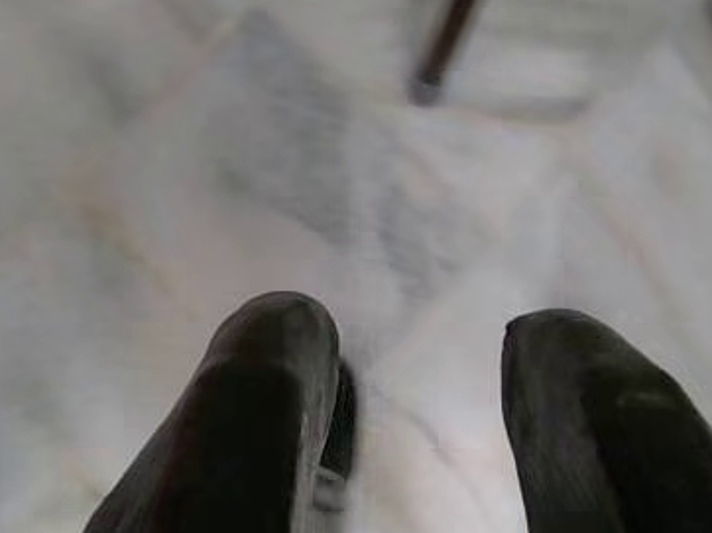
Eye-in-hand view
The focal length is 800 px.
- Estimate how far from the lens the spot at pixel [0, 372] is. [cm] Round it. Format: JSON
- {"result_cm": 64}
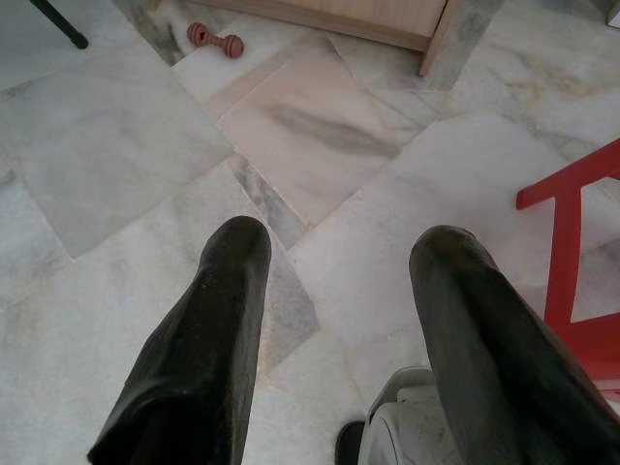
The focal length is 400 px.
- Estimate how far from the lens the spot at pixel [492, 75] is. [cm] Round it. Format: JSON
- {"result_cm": 78}
